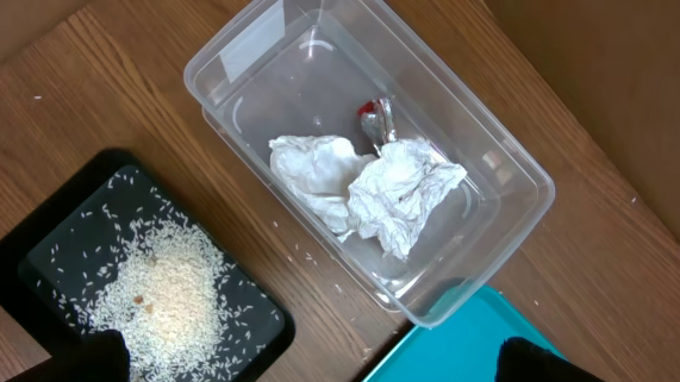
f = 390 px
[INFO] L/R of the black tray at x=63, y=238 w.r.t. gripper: Left.
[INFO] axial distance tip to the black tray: 281 mm.
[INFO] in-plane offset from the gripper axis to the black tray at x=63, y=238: Left by 265 mm; down by 128 mm.
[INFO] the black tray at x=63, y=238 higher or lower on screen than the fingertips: Higher.
